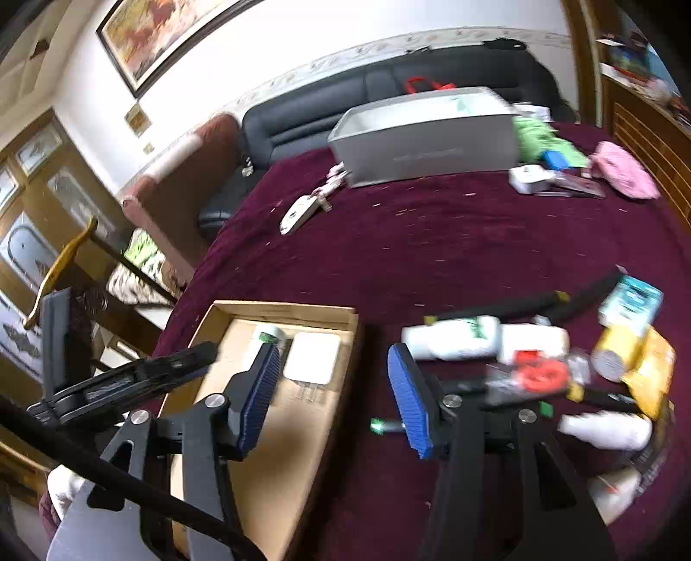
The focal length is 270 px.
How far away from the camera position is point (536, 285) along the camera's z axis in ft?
0.72

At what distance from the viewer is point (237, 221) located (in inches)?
20.29

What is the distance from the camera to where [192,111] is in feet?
4.97

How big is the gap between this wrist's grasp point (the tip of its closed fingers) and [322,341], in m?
0.12

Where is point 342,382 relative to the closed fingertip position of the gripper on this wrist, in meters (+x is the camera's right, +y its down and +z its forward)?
(0.007, 0.042, 0.081)

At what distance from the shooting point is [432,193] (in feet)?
1.17

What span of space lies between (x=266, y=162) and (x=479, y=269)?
1.50m

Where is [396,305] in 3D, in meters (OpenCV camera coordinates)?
(0.067, 0.020, 0.276)

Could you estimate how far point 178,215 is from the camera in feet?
3.94

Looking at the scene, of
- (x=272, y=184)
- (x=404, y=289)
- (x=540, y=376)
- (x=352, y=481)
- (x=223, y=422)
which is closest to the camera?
(x=223, y=422)

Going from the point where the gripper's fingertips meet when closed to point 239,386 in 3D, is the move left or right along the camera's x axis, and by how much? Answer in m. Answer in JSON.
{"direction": "left", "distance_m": 0.034}

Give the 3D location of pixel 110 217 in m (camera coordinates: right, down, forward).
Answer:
(-2.361, -0.728, 2.048)

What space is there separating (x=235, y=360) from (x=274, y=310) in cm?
8.7

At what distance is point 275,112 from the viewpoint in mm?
1296

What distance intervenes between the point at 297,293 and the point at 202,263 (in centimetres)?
25.0

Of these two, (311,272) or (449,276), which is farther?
(311,272)

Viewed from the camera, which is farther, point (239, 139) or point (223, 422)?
point (239, 139)

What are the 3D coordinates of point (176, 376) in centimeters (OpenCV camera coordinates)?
(-10.6, 6.2, 15.4)

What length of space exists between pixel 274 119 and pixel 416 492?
166.8cm

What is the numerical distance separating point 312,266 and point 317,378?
0.569ft

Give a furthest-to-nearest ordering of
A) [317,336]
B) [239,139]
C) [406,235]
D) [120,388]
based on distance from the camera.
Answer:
[239,139]
[406,235]
[317,336]
[120,388]

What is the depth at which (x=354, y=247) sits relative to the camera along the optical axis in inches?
13.89

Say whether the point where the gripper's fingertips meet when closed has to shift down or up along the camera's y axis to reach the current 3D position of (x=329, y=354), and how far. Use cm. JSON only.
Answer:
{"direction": "down", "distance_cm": 2.5}

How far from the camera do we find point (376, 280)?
305 mm

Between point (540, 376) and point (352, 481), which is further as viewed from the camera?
point (352, 481)

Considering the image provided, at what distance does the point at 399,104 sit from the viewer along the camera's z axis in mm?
437

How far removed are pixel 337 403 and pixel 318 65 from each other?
1.75 m
